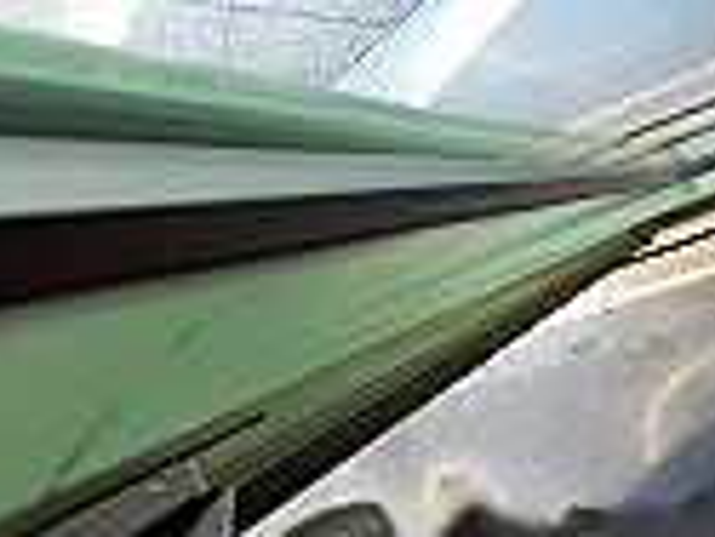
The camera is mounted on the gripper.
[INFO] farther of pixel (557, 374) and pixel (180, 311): Pixel (557, 374)
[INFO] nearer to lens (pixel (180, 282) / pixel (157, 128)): Pixel (180, 282)
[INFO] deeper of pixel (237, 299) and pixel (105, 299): Pixel (237, 299)
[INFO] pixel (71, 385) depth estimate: 116mm
